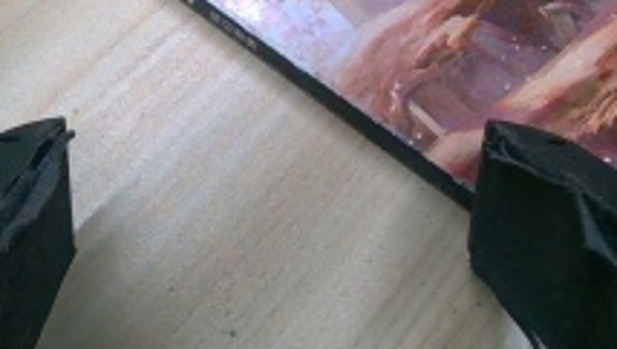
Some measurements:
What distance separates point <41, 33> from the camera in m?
0.121 m
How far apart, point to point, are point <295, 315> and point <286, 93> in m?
0.042 m
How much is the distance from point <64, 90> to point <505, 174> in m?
0.080 m
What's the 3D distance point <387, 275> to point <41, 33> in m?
0.082 m
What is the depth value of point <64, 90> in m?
0.116 m
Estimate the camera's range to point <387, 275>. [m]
0.108 m
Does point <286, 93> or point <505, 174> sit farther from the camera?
point <286, 93>
